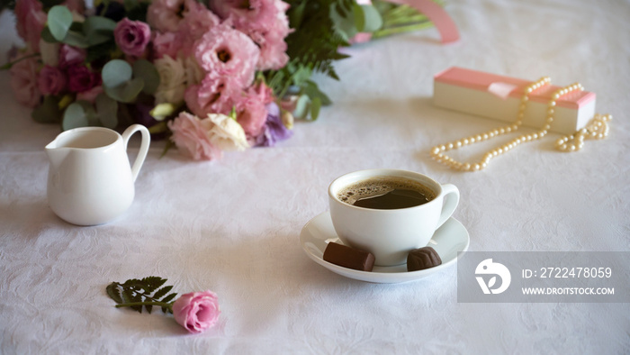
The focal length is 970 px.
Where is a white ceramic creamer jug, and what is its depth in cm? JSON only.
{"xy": [93, 173], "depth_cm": 90.1}
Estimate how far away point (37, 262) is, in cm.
86.8
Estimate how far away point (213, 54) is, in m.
1.058
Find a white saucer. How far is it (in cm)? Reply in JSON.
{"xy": [393, 274], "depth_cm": 77.9}
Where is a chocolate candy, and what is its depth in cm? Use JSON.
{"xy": [348, 257], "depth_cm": 79.7}
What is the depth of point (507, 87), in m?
1.156
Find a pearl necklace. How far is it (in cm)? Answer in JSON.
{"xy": [561, 145], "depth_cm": 108.1}
